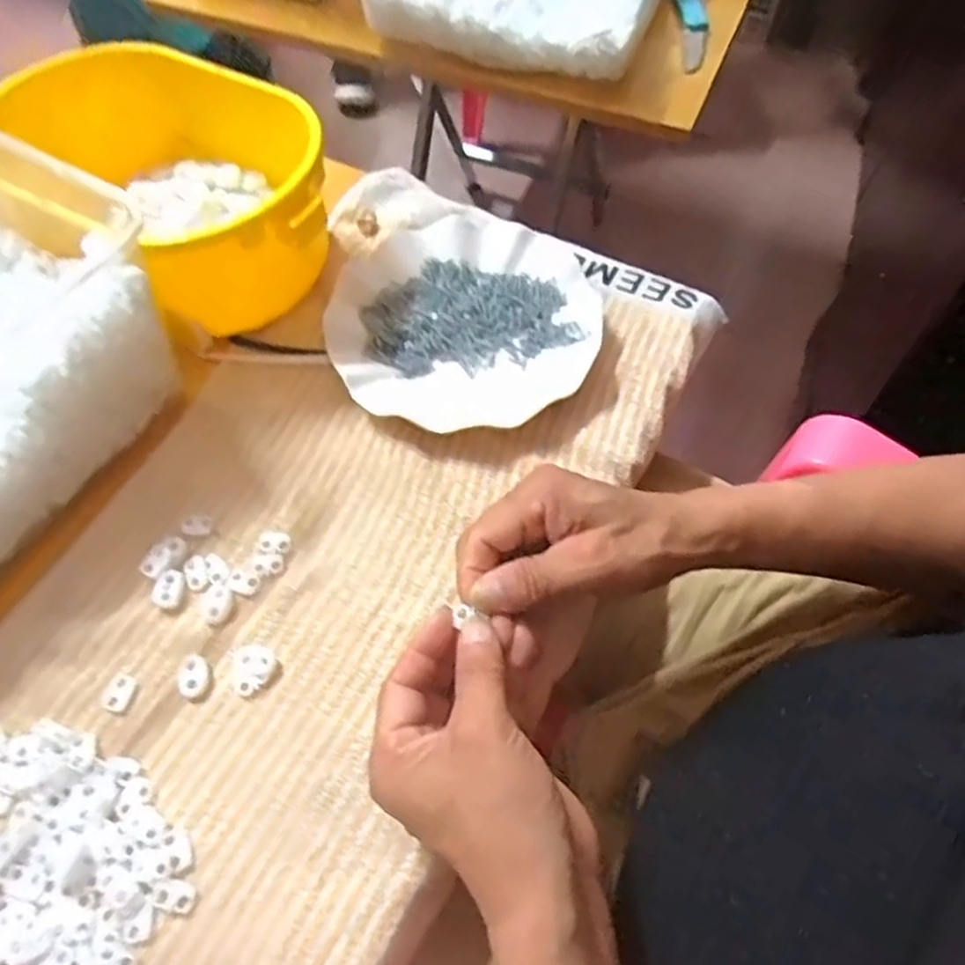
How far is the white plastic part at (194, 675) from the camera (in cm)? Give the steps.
Endpoints: (194, 655), (194, 701)
Physical size ≈ 2.5 cm
Size in pixels = 701 - 655 = 46 px
Focal length ≈ 700 px
Depth = focal length * physical size / size in pixels = 700 * 2.5 / 46 = 38.0 cm
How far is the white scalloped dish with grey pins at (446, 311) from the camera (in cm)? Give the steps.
Endpoints: (324, 324), (603, 324)
Physical size ≈ 19.6 cm
Size in pixels = 603 - 324 = 279 px
Depth = focal length * physical size / size in pixels = 700 * 19.6 / 279 = 49.2 cm
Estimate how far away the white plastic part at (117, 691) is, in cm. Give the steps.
Endpoints: (129, 674), (109, 713)
Physical size ≈ 2.3 cm
Size in pixels = sqrt((129 - 109)^2 + (713 - 674)^2) = 44 px
Depth = focal length * physical size / size in pixels = 700 * 2.3 / 44 = 36.6 cm
